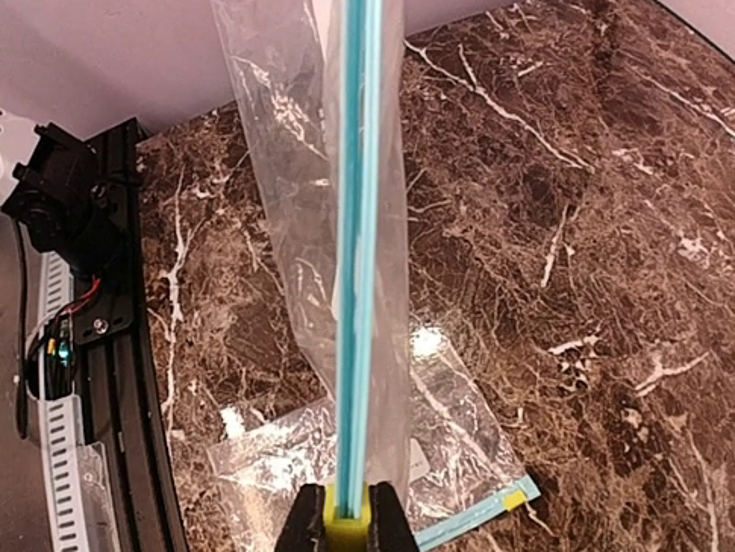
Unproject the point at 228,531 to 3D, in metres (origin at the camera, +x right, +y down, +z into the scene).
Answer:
(-0.097, 0.184, 0.333)

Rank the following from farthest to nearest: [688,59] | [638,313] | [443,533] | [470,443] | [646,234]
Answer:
[688,59] → [646,234] → [638,313] → [470,443] → [443,533]

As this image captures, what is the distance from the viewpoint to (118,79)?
1.791 ft

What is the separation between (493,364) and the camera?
368 millimetres

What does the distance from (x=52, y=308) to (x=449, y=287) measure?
0.389 metres

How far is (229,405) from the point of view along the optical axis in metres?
0.384

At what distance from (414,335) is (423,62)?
332 mm

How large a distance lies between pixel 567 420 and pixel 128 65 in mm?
585

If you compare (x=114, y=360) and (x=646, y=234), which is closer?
(x=646, y=234)

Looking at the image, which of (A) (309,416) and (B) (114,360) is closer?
(A) (309,416)

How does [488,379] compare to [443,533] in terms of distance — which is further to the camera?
[488,379]

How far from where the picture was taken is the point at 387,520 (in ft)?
0.263

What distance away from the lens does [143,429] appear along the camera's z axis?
0.383 m

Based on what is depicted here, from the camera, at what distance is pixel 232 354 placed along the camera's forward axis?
40.8 cm

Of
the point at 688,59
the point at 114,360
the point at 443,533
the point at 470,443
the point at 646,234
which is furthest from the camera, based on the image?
the point at 688,59

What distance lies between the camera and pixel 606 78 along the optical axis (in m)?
0.498

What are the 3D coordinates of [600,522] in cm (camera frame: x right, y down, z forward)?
(15.5, 16.5, 29.7)

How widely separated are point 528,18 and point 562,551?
0.575 m

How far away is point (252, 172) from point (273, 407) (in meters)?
0.247

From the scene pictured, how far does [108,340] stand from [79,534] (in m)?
0.177

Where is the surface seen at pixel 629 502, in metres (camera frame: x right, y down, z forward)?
(0.177, 0.154, 0.299)

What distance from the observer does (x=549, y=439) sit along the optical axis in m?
0.333

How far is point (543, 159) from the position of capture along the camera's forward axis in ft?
1.491
